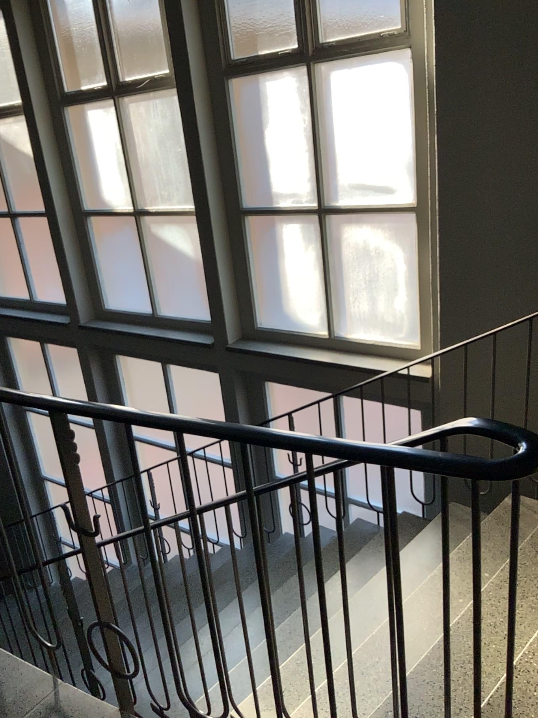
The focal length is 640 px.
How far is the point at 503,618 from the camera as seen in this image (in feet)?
7.08

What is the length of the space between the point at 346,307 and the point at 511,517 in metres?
2.73

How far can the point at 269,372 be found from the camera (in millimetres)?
4357

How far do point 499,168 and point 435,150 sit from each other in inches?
13.8

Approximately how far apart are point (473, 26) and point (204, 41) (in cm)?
176

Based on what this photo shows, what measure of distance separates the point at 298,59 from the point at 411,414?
216 centimetres

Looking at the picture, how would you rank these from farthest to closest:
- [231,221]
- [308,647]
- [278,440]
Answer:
1. [231,221]
2. [308,647]
3. [278,440]

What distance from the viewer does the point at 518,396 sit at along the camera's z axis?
10.7 ft

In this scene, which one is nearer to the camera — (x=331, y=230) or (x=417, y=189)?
(x=417, y=189)

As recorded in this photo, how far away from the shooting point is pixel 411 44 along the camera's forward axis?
10.4ft

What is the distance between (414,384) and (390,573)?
2.66m

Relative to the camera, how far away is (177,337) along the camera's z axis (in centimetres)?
478

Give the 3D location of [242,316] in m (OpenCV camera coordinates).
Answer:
(-0.18, -0.30, 4.44)

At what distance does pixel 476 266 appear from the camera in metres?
3.16

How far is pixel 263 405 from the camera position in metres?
4.65

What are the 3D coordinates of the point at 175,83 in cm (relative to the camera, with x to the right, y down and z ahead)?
(-60, -177, 405)

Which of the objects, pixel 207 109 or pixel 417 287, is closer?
pixel 417 287

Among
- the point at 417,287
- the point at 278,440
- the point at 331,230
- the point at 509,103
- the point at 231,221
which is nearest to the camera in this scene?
the point at 278,440

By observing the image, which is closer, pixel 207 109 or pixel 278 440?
pixel 278 440

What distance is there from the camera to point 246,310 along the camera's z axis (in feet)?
14.5

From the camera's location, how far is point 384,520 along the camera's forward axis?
3.74 ft

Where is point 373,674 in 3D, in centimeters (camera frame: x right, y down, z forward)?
(34, 102, 207)

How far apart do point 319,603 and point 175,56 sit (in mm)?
3445
